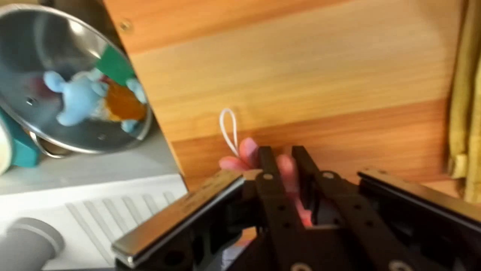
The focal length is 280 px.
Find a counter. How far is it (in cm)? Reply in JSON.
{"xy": [300, 71], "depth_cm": 15.3}
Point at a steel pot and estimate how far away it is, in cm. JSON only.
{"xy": [21, 49], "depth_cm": 22.7}
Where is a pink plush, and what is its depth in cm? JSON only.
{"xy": [287, 171], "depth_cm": 15.1}
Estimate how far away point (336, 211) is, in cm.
10.2
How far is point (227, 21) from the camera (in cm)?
14.4
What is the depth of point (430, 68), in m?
0.143
